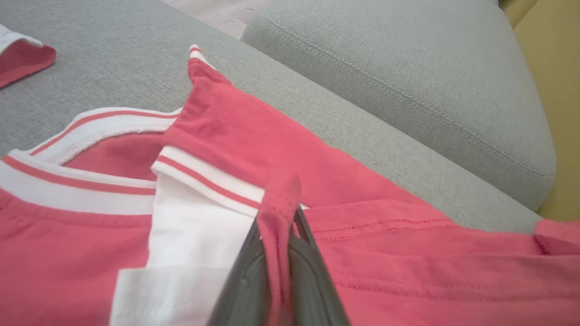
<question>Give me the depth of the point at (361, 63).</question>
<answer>38.2 centimeters</answer>
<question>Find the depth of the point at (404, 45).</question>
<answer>41.1 centimeters</answer>
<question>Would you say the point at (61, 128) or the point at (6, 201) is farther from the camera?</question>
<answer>The point at (61, 128)</answer>
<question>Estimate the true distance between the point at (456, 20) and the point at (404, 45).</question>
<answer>26.8 centimeters</answer>
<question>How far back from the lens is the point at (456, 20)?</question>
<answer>56.9 centimeters</answer>
